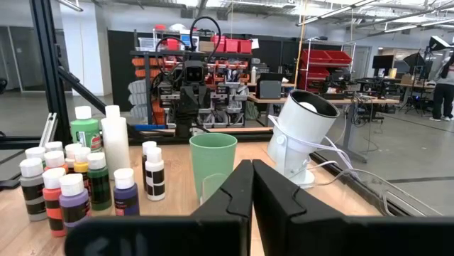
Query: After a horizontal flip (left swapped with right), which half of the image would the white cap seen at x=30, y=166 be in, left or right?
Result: Right
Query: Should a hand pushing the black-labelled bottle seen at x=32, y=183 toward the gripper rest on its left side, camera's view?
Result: Yes
